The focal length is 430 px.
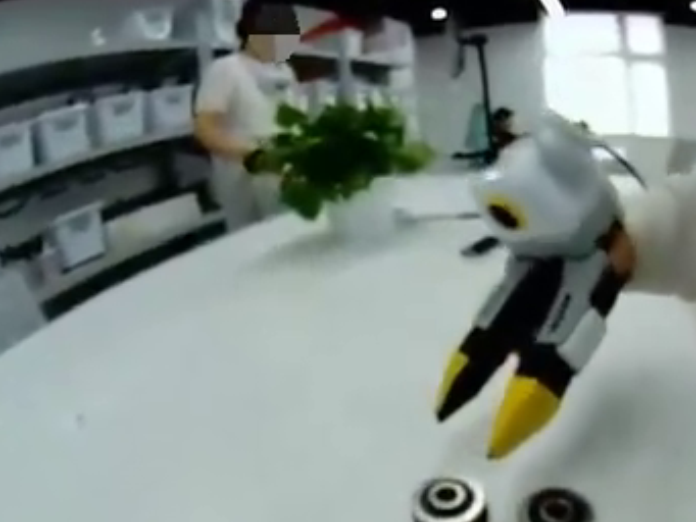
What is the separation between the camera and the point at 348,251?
2.738 ft

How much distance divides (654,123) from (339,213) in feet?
14.170

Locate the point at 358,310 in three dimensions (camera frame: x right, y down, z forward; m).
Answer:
(0.013, 0.062, 0.535)

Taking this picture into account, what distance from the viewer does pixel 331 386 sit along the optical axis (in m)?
0.377

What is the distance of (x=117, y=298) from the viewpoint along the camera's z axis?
87.9 centimetres

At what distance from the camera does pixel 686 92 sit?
3258mm

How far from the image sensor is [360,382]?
37.4cm

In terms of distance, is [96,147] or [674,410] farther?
[96,147]

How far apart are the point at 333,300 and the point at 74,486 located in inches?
15.61

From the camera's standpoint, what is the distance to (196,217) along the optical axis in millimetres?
2601

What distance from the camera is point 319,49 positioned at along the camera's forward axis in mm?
3200

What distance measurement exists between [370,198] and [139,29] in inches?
81.12

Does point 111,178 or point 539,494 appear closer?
point 539,494

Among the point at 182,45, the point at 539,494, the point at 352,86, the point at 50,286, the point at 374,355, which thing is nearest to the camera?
the point at 539,494

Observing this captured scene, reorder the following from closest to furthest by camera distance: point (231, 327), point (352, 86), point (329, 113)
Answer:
point (231, 327), point (329, 113), point (352, 86)

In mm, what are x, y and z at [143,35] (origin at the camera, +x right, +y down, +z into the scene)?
(-1161, -1302, 2003)

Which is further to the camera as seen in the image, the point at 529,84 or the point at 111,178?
the point at 529,84

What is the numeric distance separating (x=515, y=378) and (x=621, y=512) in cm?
10.5

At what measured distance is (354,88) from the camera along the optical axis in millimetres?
3639

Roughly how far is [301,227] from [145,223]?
1.592 m

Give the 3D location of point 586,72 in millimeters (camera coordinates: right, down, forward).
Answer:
(2361, -2144, 3806)

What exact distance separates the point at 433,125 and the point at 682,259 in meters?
4.419

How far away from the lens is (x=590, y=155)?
0.216 m
